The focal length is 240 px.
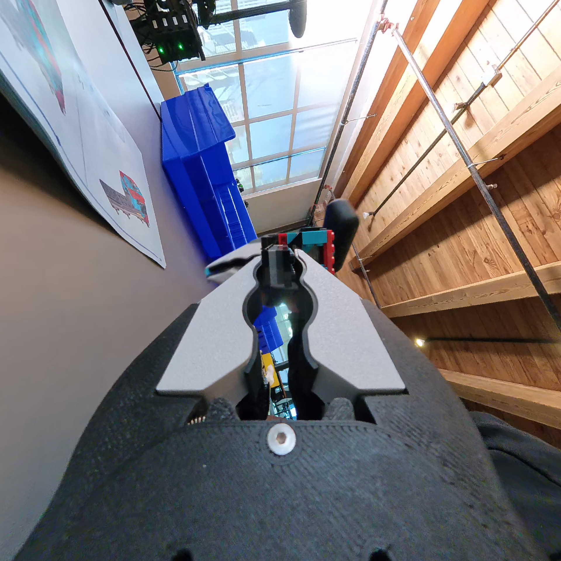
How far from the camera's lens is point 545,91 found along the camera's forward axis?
62.49 inches

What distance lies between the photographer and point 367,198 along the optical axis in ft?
14.796

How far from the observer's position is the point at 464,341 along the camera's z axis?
10.715ft

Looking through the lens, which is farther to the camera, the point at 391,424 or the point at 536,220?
the point at 536,220

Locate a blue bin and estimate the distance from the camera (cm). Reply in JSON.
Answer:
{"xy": [200, 170], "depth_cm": 31.2}

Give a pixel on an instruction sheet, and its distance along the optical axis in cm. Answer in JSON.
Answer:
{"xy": [100, 170], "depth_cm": 13.8}

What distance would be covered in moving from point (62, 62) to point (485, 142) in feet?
9.445

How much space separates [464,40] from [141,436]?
11.859ft

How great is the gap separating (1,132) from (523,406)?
12.584ft

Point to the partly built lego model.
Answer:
(299,247)

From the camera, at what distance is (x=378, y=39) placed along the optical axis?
8.260 ft

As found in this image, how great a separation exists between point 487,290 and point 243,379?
317.2 centimetres

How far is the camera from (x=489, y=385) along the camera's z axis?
9.606 ft

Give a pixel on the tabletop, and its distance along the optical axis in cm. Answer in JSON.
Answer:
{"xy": [60, 303], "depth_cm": 8.6}

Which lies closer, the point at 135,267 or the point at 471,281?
the point at 135,267

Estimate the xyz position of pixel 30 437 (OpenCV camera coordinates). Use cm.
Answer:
(-6.7, 4.2, 6.3)

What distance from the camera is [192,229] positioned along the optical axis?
381mm

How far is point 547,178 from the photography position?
1.938m

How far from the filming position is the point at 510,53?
188.2 cm

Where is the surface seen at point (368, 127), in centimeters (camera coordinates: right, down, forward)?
(134.5, -232.4, 358.2)

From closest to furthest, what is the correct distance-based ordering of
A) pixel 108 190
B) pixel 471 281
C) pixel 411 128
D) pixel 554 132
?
pixel 108 190 < pixel 554 132 < pixel 471 281 < pixel 411 128
